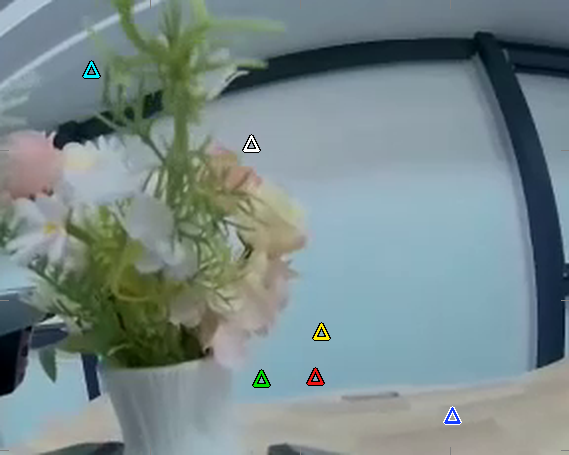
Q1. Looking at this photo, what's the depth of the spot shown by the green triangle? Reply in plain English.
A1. It's roughly 96.2 centimeters from the lens.

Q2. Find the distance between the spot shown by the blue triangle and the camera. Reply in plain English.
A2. Looks like 46.8 centimeters.

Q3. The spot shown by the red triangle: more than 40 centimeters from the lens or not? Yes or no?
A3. Yes

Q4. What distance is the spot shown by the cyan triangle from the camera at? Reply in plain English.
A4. Depth: 85.7 centimeters.

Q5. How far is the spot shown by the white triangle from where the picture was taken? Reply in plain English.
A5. I'd estimate 109.2 centimeters.

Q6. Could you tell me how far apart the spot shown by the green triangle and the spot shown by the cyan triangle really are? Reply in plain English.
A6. About 123.0 centimeters apart.

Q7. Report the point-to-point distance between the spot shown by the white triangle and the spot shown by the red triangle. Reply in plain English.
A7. I get 84.5 centimeters.

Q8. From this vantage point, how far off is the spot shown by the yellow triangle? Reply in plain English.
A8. It's roughly 98.7 centimeters from the lens.

